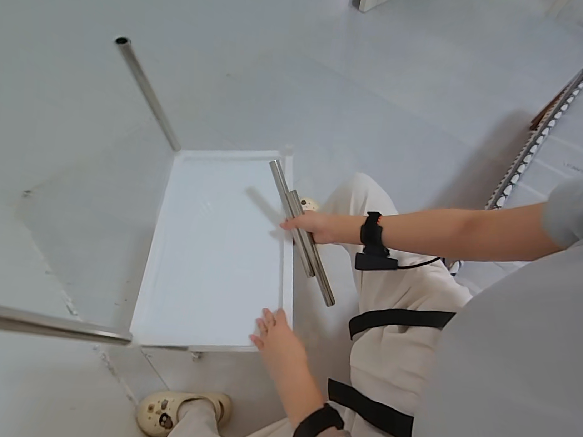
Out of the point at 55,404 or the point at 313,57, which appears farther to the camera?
the point at 313,57

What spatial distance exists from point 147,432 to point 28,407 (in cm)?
29.6

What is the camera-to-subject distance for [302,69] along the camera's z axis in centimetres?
143.7

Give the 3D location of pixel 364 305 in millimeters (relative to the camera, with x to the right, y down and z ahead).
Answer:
(142, 169, 521)

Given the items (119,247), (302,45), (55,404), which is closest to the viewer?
(55,404)

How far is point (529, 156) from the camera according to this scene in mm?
767

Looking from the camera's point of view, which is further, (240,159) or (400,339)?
(240,159)

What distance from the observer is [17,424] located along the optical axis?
2.097 ft

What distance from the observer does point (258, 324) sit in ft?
1.639

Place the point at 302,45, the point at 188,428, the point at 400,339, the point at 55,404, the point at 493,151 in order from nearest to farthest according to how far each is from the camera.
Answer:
the point at 400,339 < the point at 188,428 < the point at 55,404 < the point at 302,45 < the point at 493,151

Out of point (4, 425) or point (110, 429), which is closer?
point (4, 425)

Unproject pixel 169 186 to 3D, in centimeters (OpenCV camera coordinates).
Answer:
(-28.4, -7.3, 62.6)

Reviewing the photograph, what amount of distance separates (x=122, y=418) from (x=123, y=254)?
521mm

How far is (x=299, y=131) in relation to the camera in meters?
1.445

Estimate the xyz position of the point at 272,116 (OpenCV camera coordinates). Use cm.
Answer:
(-9.5, -51.0, 134.3)

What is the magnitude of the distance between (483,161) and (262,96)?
1.313 m

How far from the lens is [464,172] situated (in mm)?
1615

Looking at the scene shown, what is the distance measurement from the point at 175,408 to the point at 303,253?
1.960 ft

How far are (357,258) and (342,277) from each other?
1.941ft

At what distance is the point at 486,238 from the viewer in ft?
1.136

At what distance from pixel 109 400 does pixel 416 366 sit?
34.81 inches

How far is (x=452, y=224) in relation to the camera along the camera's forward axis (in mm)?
374

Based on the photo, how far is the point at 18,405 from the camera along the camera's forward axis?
66.7 centimetres
